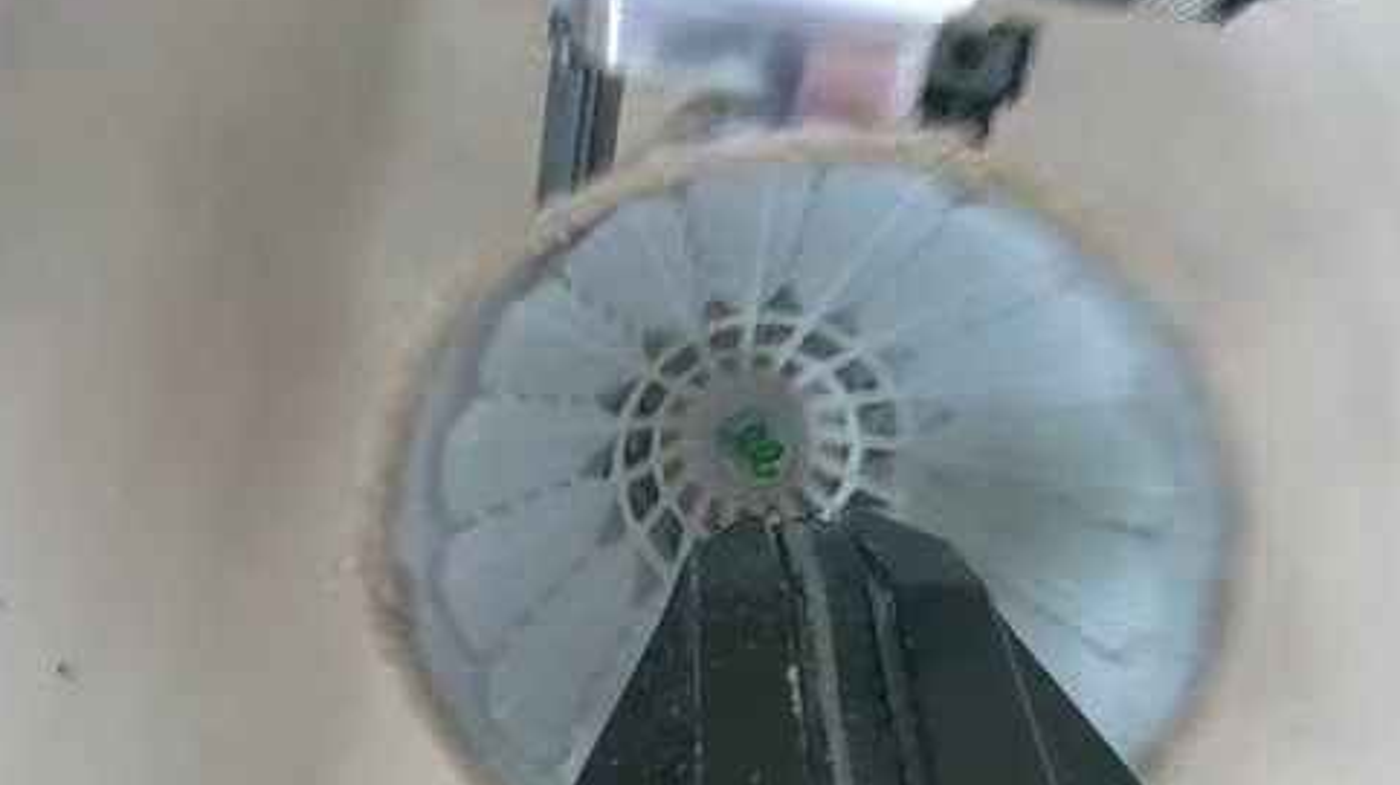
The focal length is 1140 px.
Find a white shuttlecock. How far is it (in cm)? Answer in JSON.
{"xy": [772, 337], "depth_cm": 12.4}
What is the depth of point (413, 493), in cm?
10.8
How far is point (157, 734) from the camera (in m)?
0.20
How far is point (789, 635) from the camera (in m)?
0.07
